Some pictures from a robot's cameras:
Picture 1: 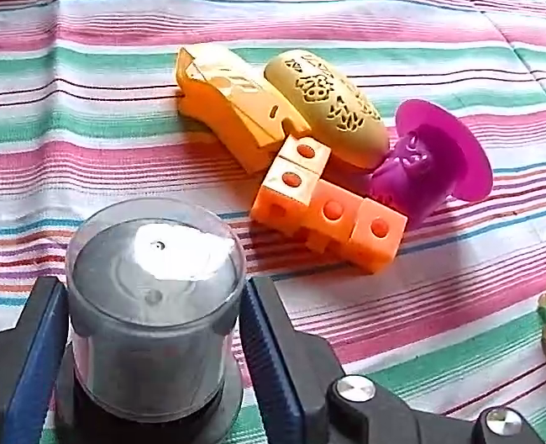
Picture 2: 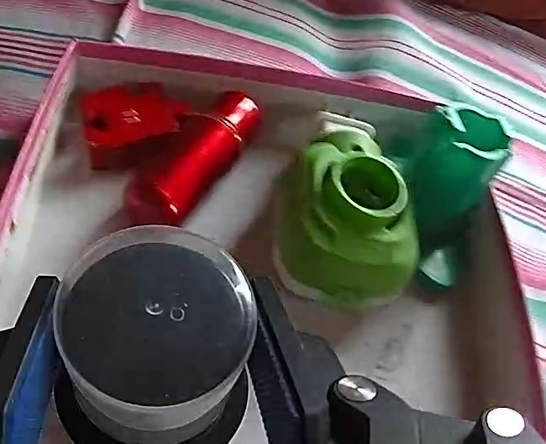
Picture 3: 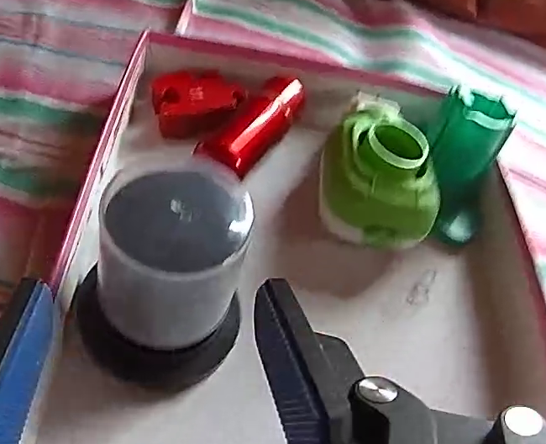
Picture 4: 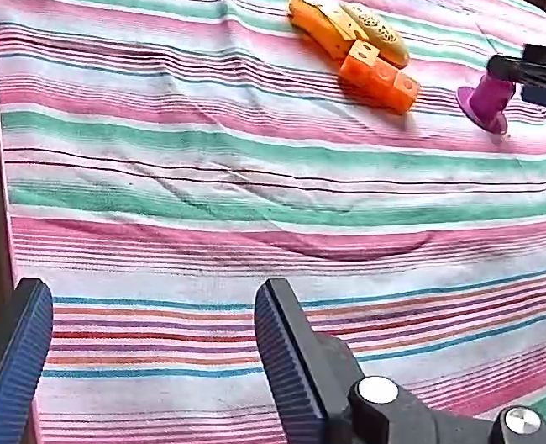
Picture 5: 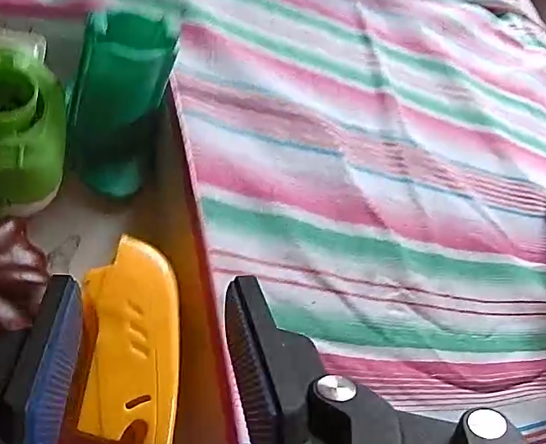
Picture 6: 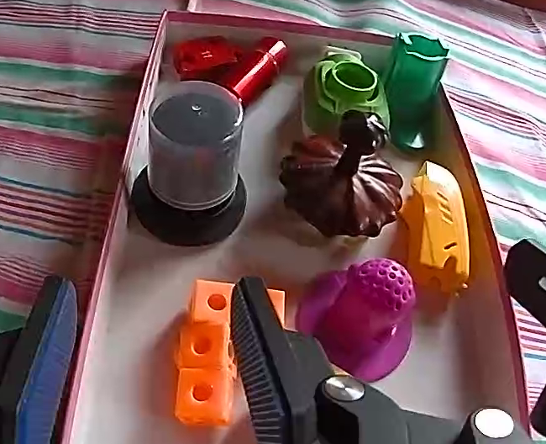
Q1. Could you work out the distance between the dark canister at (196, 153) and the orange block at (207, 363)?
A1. 8.6 cm

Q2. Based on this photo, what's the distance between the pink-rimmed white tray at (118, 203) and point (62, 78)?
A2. 14.0 cm

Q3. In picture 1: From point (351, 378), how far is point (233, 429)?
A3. 8.8 cm

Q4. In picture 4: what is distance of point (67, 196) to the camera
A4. 21.6 cm

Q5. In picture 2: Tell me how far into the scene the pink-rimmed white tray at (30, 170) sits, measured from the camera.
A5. 16.9 cm

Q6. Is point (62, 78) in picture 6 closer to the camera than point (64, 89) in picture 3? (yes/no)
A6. No

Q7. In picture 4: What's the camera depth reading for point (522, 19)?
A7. 63.4 cm

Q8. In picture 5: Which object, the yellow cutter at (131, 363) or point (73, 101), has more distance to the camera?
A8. Point (73, 101)

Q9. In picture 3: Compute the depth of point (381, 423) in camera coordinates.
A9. 7.9 cm

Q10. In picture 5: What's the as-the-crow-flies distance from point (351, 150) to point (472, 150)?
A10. 12.7 cm

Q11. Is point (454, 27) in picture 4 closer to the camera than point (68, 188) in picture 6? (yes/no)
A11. No

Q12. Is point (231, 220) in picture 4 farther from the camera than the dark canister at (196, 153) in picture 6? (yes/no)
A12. Yes

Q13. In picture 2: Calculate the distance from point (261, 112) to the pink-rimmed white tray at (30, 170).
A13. 10.3 cm

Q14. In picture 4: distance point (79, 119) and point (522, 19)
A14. 64.3 cm

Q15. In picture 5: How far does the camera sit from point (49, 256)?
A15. 17.2 cm

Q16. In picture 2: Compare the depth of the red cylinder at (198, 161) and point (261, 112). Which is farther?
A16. Point (261, 112)

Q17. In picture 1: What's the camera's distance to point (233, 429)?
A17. 16.0 cm

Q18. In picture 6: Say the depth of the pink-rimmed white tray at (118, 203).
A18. 22.9 cm

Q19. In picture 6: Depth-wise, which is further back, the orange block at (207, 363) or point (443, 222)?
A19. Point (443, 222)

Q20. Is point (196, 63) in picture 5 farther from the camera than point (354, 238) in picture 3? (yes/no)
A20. Yes

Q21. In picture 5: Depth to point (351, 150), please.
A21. 28.8 cm

